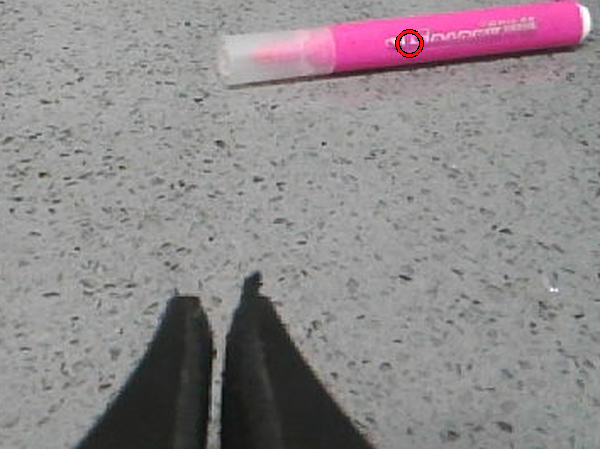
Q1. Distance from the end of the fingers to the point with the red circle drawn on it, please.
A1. Around 172 millimetres to the point with the red circle drawn on it.

